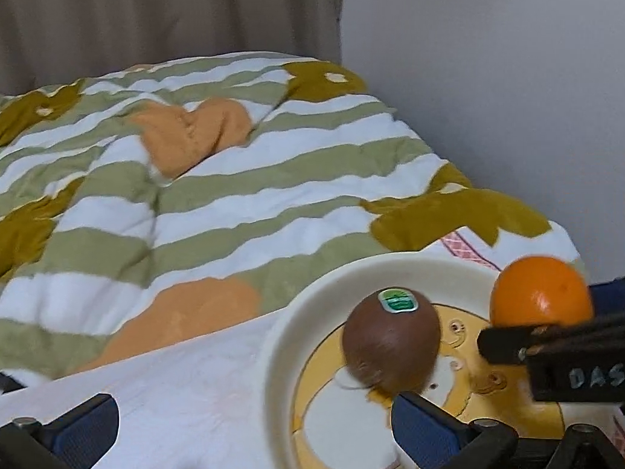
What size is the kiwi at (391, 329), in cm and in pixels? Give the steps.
True size ≈ 5.7 cm
Endpoints: (391, 287), (391, 397)
Size in the image = 397 − 287 = 110 px
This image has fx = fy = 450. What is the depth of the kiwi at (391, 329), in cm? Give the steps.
Depth = focal length × true size / size in the image = 450 × 5.7 / 110 = 23.3 cm
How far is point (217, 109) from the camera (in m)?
0.766
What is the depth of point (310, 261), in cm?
49.8
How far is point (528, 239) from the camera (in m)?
0.440
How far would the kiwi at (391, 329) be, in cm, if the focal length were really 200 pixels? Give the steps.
Depth = focal length × true size / size in the image = 200 × 5.7 / 110 = 10.4 cm
